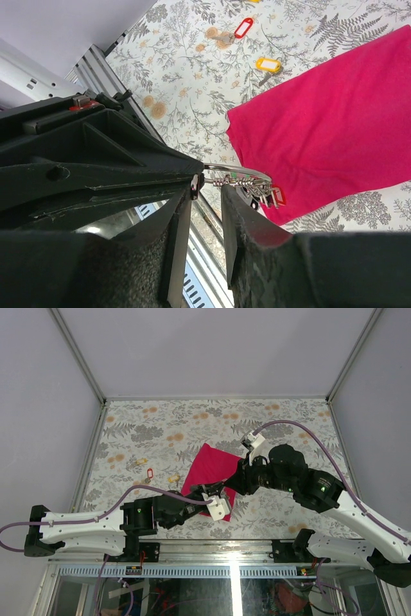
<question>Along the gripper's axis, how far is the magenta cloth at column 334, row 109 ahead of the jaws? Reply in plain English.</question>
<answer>Looks like 0.23 metres.</answer>
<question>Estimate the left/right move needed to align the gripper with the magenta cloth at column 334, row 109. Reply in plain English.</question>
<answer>Just about 0.20 metres right.</answer>
